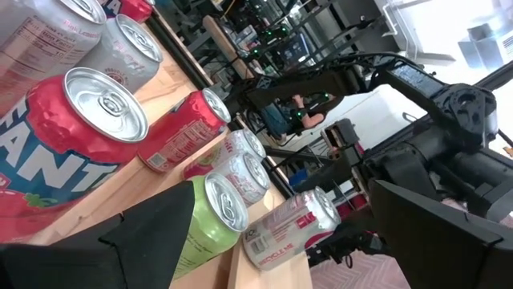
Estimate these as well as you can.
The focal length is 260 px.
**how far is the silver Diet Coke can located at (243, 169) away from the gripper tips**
Close to 19.6 centimetres.

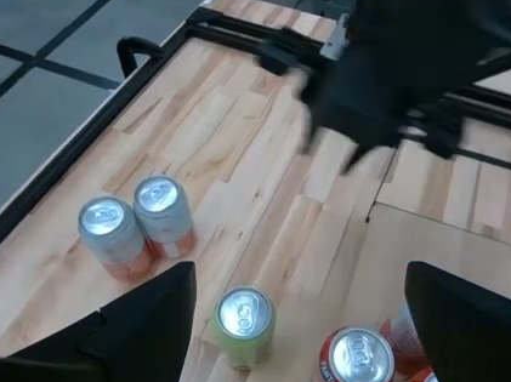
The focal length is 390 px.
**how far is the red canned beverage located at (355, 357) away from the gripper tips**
Close to 25.3 centimetres.

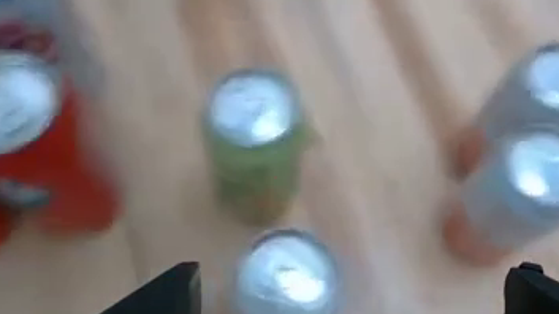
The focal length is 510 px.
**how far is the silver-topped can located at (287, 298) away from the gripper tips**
Close to 16.1 centimetres.

